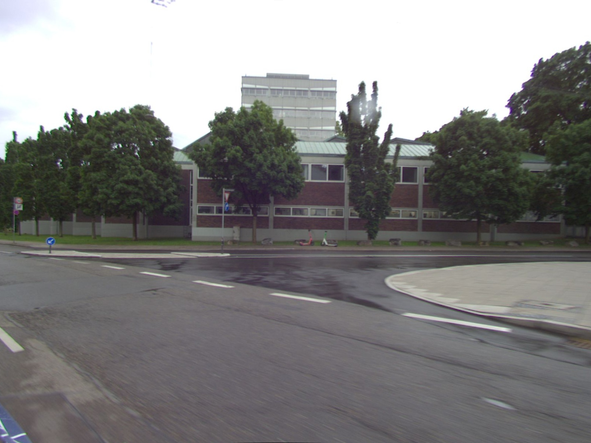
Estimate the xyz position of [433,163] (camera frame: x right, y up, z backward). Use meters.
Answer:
(13.16, 5.39, -35.71)

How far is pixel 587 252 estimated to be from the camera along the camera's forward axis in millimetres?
27536

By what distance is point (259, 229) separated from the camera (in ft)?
112

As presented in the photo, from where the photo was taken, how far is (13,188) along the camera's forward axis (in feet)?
191

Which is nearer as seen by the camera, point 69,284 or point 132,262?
point 69,284

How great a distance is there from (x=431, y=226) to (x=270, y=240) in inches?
606

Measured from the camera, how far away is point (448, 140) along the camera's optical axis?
30265 mm

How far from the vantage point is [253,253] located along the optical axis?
26.0 meters

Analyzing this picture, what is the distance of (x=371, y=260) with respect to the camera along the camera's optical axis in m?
21.0

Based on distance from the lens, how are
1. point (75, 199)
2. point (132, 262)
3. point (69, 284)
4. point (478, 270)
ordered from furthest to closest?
point (75, 199) → point (132, 262) → point (478, 270) → point (69, 284)

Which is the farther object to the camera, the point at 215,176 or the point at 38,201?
the point at 38,201

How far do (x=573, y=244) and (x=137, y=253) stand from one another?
113 ft

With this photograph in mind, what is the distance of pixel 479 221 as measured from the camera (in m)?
36.1

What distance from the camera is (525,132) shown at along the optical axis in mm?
29985

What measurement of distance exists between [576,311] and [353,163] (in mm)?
23659

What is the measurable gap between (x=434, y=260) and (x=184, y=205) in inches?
1118

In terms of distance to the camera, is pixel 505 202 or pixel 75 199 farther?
pixel 75 199

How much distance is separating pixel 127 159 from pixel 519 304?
35.1m

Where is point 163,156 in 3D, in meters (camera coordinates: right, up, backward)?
(-12.00, 5.75, -33.05)

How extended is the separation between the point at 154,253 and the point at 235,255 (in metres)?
6.52

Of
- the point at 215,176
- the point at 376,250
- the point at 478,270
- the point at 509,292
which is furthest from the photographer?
the point at 376,250

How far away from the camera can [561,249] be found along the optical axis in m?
29.3

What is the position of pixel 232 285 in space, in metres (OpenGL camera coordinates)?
(-2.02, -1.97, -11.68)
